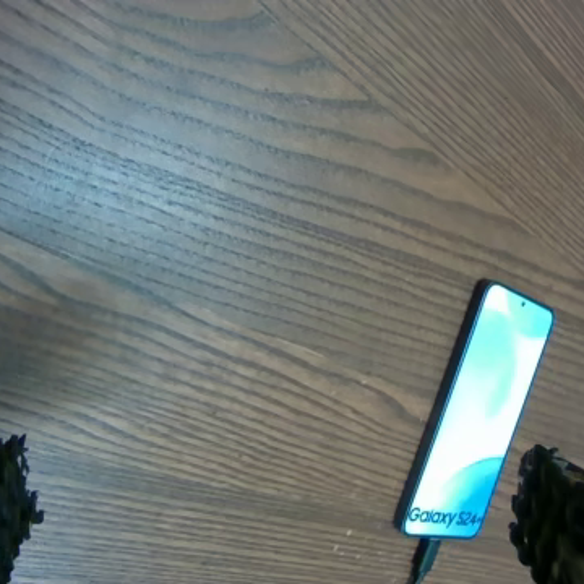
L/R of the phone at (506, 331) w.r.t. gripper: Right.
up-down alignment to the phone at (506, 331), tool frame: Down 87 mm.
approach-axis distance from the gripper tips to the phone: 203 mm.
